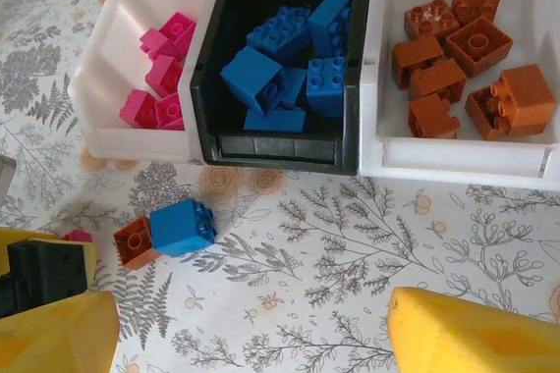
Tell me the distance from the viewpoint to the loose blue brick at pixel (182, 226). 293 millimetres
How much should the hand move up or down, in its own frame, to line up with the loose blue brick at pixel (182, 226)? 95 millimetres down
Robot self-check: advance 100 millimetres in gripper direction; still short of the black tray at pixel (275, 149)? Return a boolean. True
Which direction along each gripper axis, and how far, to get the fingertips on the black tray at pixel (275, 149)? 20 millimetres to the right, 39 millimetres down, 193 millimetres forward
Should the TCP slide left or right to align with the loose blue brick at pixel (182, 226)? Left
